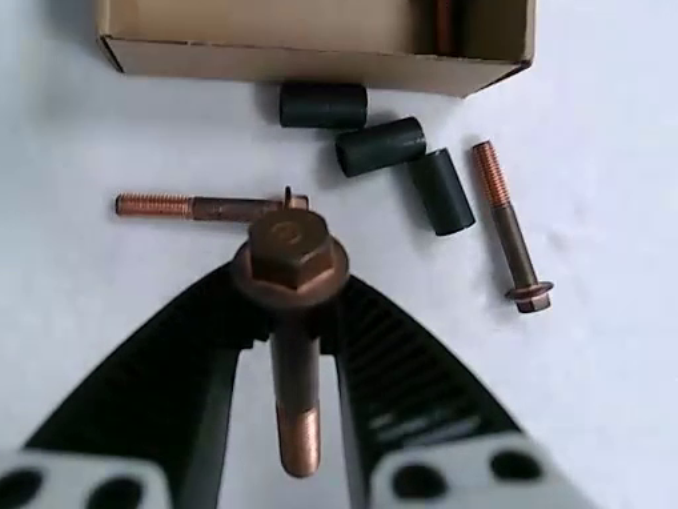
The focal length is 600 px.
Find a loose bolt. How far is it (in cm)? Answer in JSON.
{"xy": [505, 221], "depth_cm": 26.1}
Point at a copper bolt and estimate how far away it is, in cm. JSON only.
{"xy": [295, 271], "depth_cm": 11.1}
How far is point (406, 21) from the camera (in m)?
0.264
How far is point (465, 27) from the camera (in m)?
0.262
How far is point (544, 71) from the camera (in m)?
0.277
